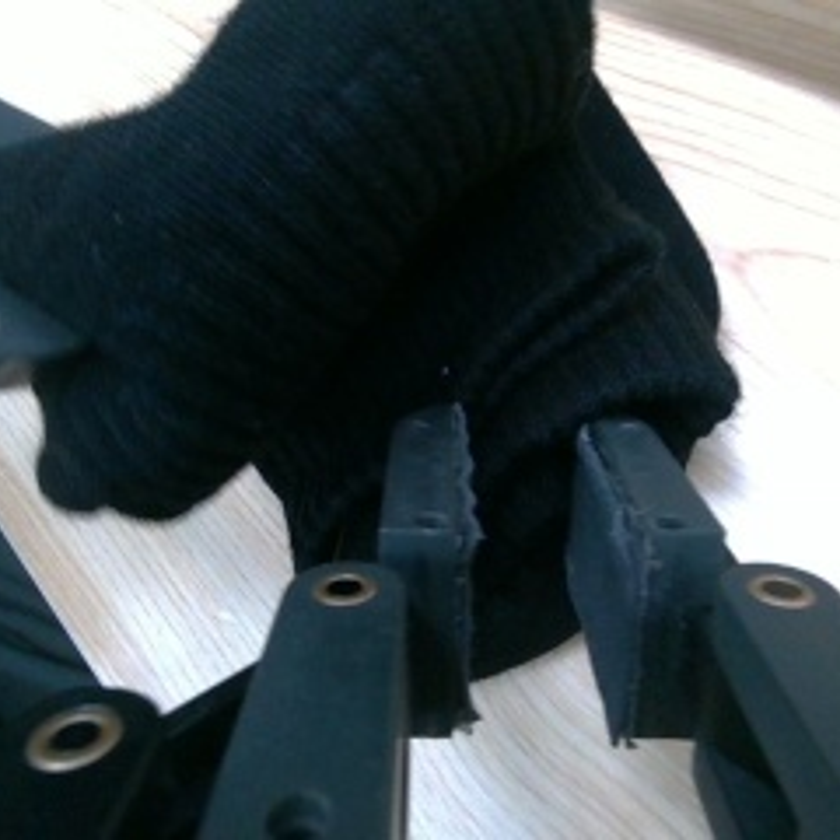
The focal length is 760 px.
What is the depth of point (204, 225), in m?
0.068
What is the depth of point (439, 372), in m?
0.090
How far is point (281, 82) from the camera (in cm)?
6.6
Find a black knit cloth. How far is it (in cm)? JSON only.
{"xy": [372, 236], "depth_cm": 7.5}
